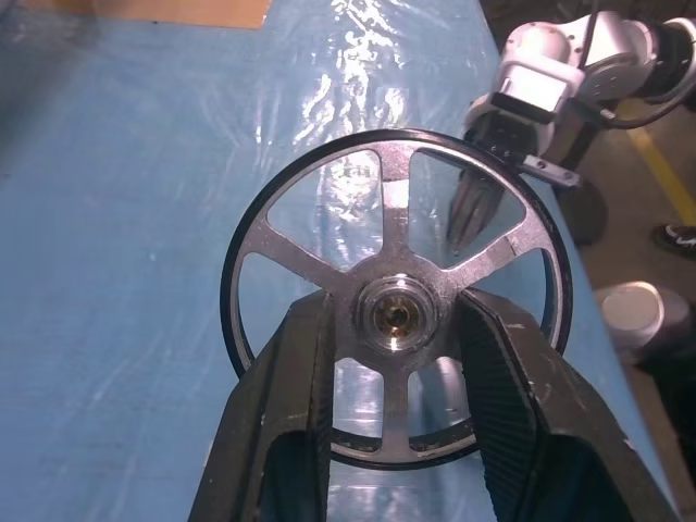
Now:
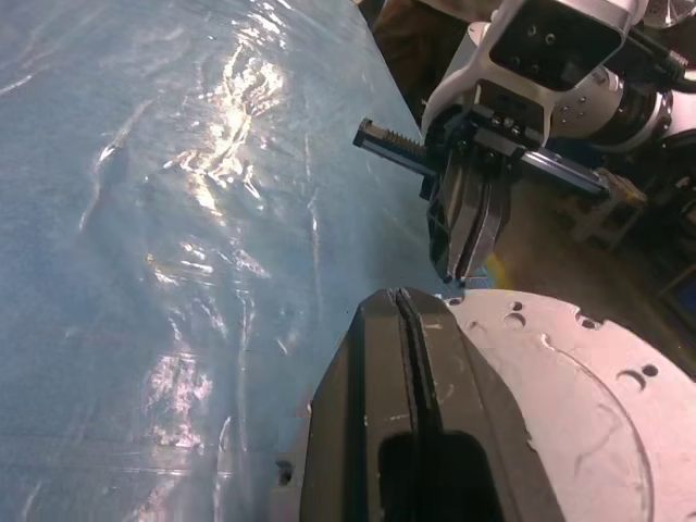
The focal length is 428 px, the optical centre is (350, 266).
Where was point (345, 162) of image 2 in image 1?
[455, 168]
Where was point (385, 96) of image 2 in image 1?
[488, 78]
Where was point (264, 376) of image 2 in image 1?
hidden
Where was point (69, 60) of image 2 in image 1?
[276, 148]
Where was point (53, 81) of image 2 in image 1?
[275, 169]
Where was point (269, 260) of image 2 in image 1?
hidden
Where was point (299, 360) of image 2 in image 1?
hidden
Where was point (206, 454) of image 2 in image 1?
hidden
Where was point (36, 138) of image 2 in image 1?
[282, 214]
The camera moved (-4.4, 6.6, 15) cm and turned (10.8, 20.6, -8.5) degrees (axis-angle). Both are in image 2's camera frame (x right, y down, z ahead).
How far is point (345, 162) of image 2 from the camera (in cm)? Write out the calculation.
In image 1: (455, 168)
Lens distortion: small
Without the rotation = (455, 168) rotated by (-10.8, -20.6, 8.5) degrees = (305, 257)
Shift in y = 257 - 162 = 95 px
Pixels from centre = 257 - 266 = -9 px
Depth = (focal length · move down - pixels from centre · move ahead) / shift = (428 · 6.6 - (-9) · 15) / 95 = (2824.8 - (-135)) / 95 = 2959.8 / 95 = 31.2 cm
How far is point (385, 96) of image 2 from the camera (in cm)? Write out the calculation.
In image 1: (488, 78)
Lens distortion: small
Without the rotation = (488, 78) rotated by (-10.8, -20.6, 8.5) degrees = (344, 184)
Shift in y = 184 - 96 = 88 px
Pixels from centre = 184 - 266 = -82 px
Depth = (focal length · move down - pixels from centre · move ahead) / shift = (428 · 6.6 - (-82) · 15) / 88 = (2824.8 - (-1230)) / 88 = 4054.8 / 88 = 46.1 cm
